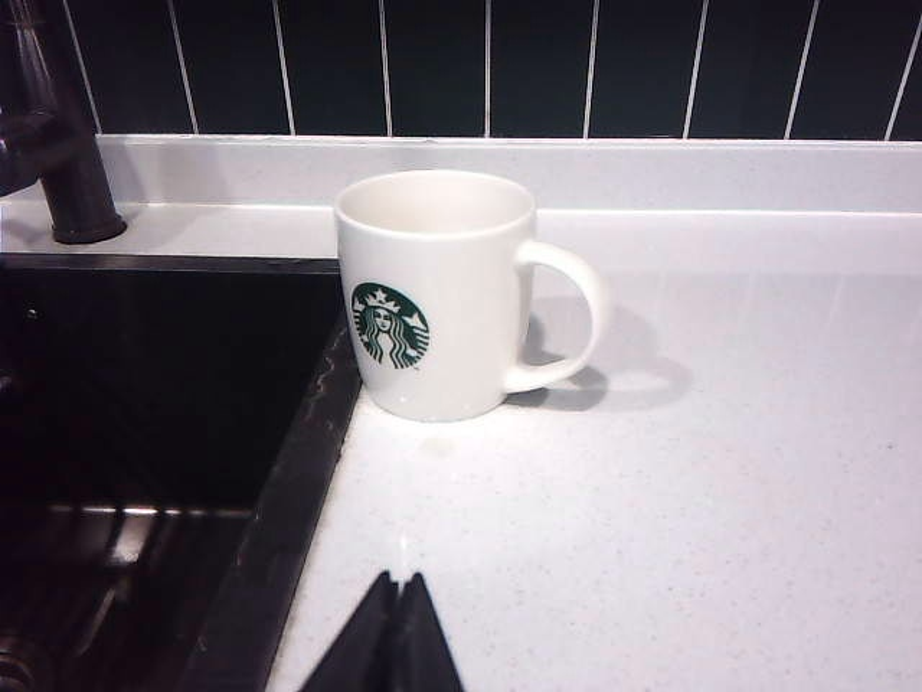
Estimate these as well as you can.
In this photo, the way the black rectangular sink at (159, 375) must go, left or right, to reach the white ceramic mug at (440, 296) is right.
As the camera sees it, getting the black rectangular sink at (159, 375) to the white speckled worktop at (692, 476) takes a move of 307 mm right, 31 mm down and 198 mm back.
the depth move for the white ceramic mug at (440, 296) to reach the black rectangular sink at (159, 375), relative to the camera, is farther
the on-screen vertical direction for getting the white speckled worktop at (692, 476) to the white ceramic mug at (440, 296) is up
